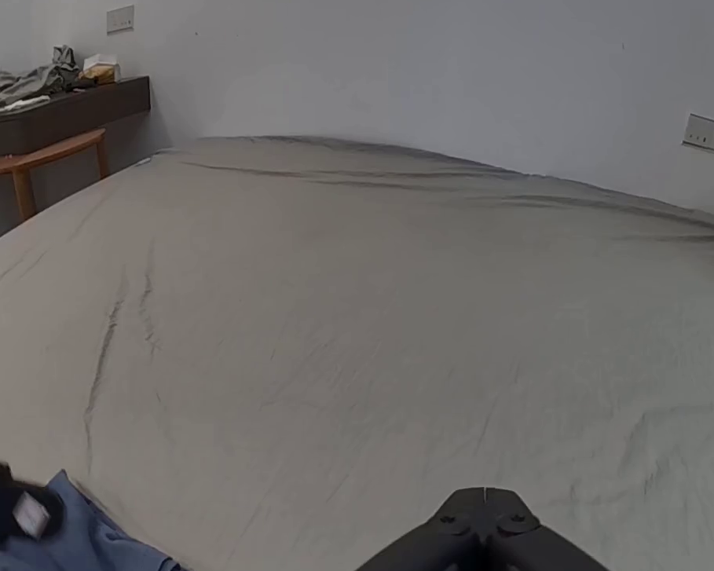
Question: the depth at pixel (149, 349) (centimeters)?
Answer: 57.9 centimeters

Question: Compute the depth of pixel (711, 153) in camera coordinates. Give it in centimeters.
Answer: 100.9 centimeters

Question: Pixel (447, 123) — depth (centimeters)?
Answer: 130.2 centimeters

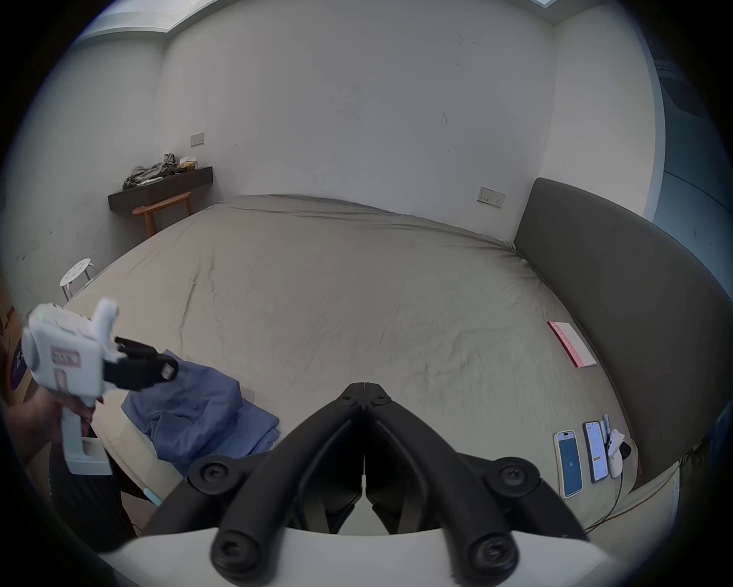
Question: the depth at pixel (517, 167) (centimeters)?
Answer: 97.9 centimeters

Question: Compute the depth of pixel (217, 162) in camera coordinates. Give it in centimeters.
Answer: 120.1 centimeters

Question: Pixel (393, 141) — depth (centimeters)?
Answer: 105.2 centimeters

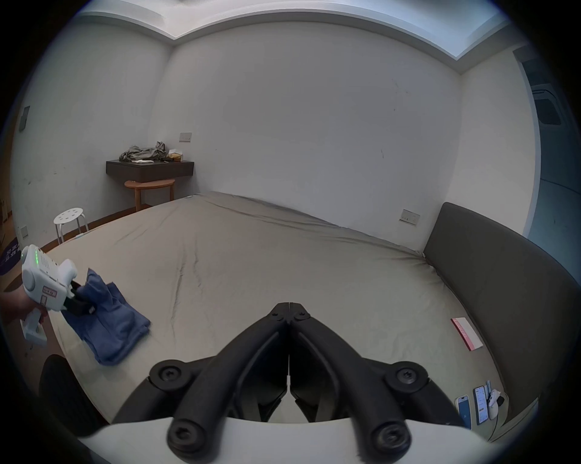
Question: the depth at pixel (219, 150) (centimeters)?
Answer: 134.8 centimeters

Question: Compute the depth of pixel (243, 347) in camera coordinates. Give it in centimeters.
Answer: 6.2 centimeters

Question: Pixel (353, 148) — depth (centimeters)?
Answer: 112.8 centimeters

